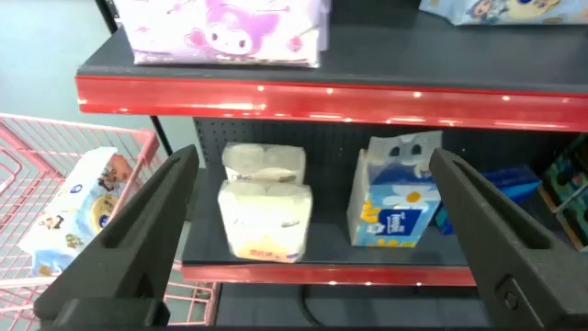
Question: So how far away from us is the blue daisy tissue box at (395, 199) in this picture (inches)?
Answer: I'd say 20.7 inches.

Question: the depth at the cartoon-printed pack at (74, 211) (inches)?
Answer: It's roughly 19.0 inches from the lens.

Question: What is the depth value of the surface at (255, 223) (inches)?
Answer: The surface at (255, 223) sits about 21.2 inches away.

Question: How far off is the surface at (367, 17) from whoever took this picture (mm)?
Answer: That's 449 millimetres.

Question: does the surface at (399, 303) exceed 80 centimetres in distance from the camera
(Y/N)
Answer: Y

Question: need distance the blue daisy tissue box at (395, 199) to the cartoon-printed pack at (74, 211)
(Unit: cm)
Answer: Approximately 52.5 centimetres.

